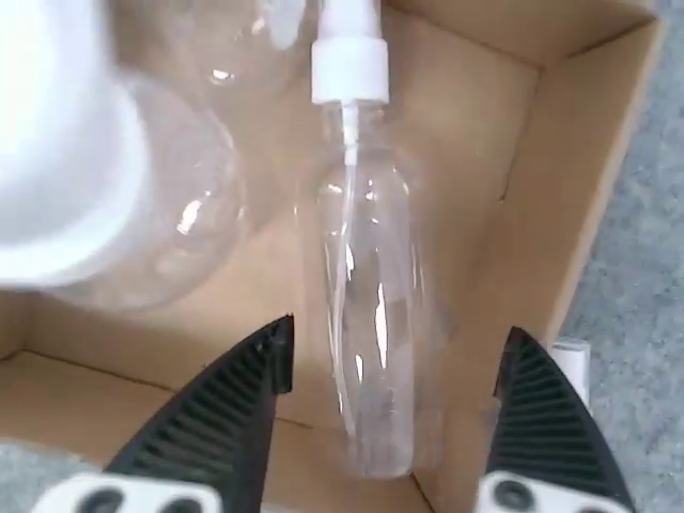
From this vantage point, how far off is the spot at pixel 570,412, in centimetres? 9.5 centimetres
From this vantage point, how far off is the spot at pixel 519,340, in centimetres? 12.2 centimetres
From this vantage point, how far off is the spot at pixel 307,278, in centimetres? 19.5 centimetres
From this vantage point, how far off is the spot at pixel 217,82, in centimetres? 18.8 centimetres
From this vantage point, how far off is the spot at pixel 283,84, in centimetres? 18.9 centimetres
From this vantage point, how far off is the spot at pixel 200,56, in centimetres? 18.6 centimetres
